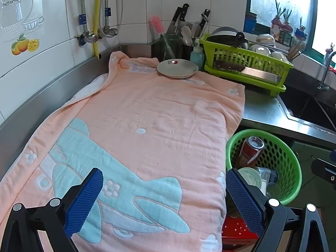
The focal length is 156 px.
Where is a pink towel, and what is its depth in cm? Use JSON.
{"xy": [153, 119], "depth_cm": 42.6}
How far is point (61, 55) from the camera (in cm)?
39.8
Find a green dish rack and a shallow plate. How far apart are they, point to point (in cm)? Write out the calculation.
Green dish rack: at (246, 64), depth ~ 53.5 cm
Shallow plate: at (178, 69), depth ~ 67.2 cm
Offset in the image plane ~ 27.3 cm
Depth offset = 67.2 - 53.5 = 13.7 cm
Straight-line distance = sqrt(offset in the image plane**2 + depth offset**2) = sqrt(27.3**2 + 13.7**2) = 30.5 cm
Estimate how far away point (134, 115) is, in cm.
44.0
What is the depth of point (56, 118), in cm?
38.8
